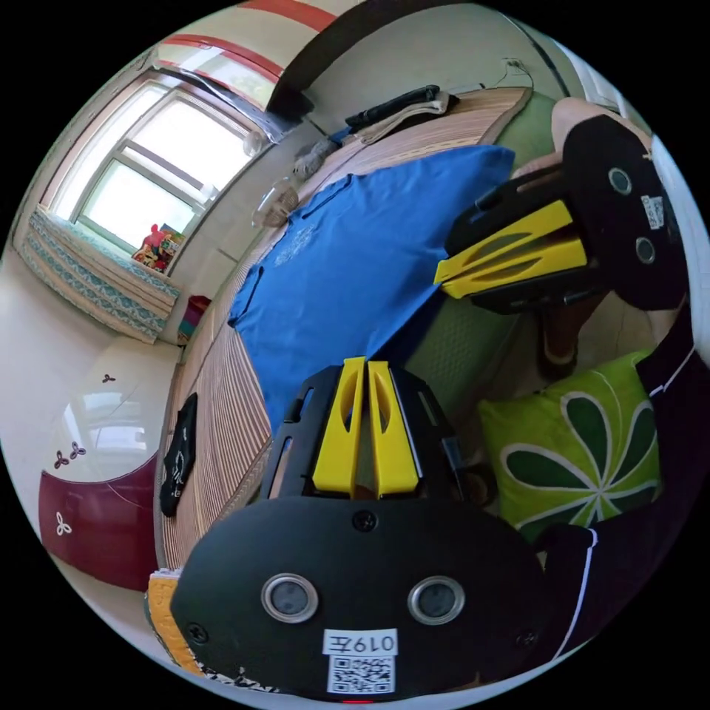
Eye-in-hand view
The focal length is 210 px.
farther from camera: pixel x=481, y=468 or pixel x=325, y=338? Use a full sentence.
Given pixel x=481, y=468 and pixel x=325, y=338, the farther one from the lens is pixel x=481, y=468.
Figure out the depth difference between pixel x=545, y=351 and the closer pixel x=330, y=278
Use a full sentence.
Depth-wise, pixel x=545, y=351 exceeds pixel x=330, y=278 by 174 millimetres.
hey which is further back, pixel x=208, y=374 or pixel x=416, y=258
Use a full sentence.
Looking at pixel x=208, y=374 and pixel x=416, y=258, the one further back is pixel x=208, y=374.
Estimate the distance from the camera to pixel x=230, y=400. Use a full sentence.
Pixel x=230, y=400 lies at roughly 468 millimetres from the camera.
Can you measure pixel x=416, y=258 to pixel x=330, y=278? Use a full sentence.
The direct distance between pixel x=416, y=258 and pixel x=330, y=278 works out to 170 millimetres.
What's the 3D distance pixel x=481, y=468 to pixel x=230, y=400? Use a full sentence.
The estimated distance from pixel x=230, y=400 to pixel x=481, y=468 is 826 millimetres.
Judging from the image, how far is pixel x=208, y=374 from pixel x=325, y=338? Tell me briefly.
Straight-line distance, pixel x=208, y=374 to pixel x=325, y=338: 744 millimetres.
